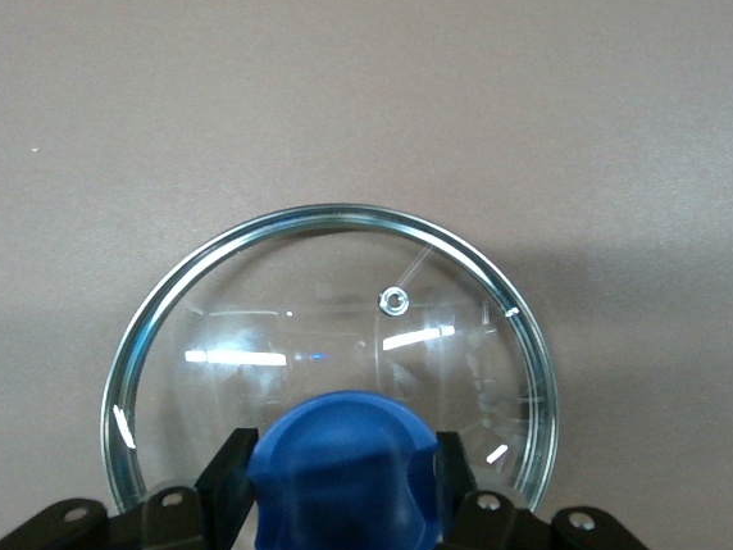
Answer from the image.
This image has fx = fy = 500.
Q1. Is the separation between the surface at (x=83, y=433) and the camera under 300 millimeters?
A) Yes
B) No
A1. A

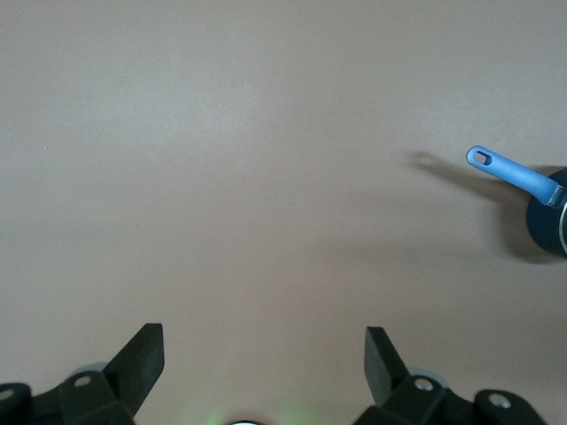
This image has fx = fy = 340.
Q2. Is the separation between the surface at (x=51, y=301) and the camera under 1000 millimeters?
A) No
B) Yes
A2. B

